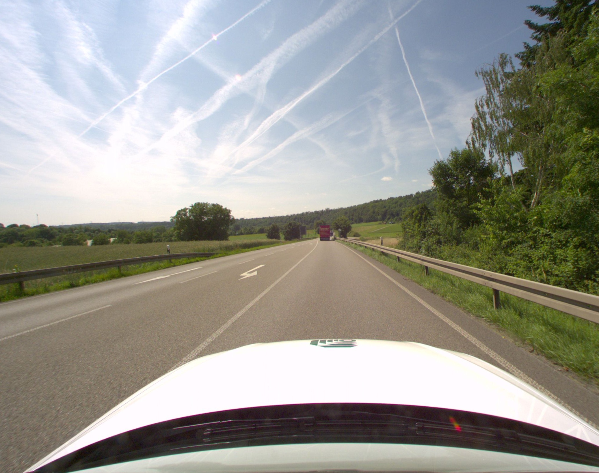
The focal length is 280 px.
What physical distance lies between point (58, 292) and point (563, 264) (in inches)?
638

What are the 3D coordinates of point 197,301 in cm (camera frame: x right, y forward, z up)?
(-241, 707, -154)

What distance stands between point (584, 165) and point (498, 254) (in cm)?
469

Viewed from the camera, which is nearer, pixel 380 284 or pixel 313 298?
pixel 313 298

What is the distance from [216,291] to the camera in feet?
27.3

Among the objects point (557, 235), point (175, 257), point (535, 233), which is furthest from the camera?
point (175, 257)

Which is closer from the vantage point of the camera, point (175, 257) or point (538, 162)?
point (538, 162)

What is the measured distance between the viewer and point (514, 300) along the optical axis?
513cm

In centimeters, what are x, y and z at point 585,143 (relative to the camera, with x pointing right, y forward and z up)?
(702, 613, 225)

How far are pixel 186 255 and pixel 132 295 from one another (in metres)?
11.5

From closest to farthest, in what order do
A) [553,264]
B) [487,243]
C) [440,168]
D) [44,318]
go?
[44,318]
[553,264]
[487,243]
[440,168]

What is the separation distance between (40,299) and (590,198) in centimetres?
1570

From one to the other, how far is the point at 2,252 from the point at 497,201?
44753 mm

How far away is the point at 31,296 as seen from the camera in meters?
9.84

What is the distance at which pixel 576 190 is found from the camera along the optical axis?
735 cm

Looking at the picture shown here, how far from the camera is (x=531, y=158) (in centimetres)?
1187

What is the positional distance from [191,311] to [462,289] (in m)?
6.05

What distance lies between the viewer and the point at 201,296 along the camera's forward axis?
766 cm

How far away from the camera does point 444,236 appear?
17.8 metres

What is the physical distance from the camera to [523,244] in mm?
9268

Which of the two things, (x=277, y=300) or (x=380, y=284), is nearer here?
(x=277, y=300)

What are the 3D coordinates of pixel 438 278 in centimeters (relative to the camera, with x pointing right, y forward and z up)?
(401, 768, -119)

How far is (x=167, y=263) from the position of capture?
1762 centimetres
